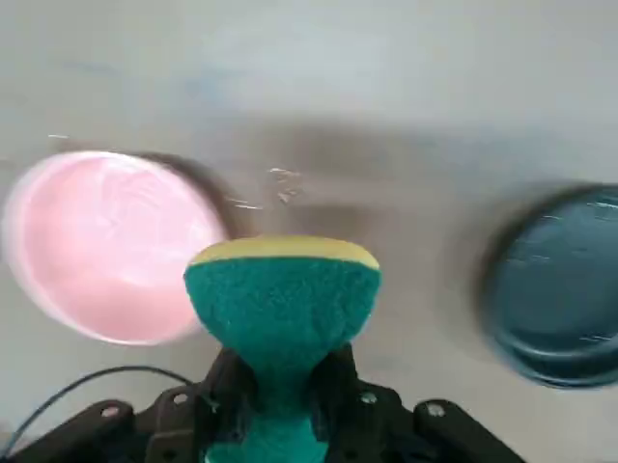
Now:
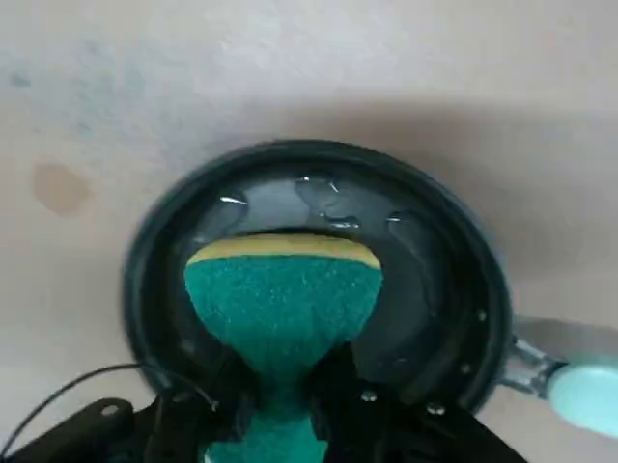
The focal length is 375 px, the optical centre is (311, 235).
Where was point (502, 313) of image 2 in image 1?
out of view
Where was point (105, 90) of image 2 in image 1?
[489, 150]
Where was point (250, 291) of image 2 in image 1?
moved
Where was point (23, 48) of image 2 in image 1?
[443, 124]
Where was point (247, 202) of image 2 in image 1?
[565, 217]
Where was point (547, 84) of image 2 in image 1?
out of view
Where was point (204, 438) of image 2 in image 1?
on the gripper
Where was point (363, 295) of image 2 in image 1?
moved
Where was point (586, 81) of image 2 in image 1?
out of view
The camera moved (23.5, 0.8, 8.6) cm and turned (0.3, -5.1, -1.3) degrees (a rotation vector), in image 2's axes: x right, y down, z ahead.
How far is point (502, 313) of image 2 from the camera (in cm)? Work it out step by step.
Match in image 1: out of view, so can't triangulate
Depth ≈ 14.6 cm
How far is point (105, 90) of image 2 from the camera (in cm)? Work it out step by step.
Match in image 1: (489, 150)
Lens distortion: small
Corrected for the turn = (489, 150) rotated by (-0.3, 5.1, 1.3) degrees = (534, 153)
Parallax in x = 534 - 105 = 429 px
Pixels from centre = 534 - 311 = 223 px
Depth = (focal length · move right - pixels from centre · move ahead) / parallax = (375 · 23.5 - 223 · 8.6) / 429 = (8812.5 - 1917.8) / 429 = 6894.7 / 429 = 16.1 cm
